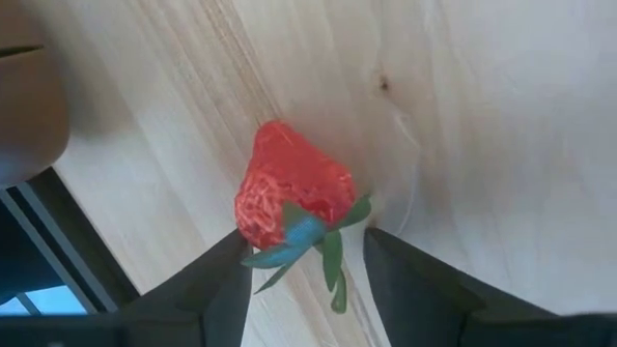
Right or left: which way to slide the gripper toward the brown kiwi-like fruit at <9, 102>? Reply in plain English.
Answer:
With respect to the fingers, the brown kiwi-like fruit at <9, 102> is located on the left.
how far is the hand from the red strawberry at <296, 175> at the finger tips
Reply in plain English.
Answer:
The Euclidean distance from the gripper fingertips to the red strawberry at <296, 175> is 3.7 centimetres.
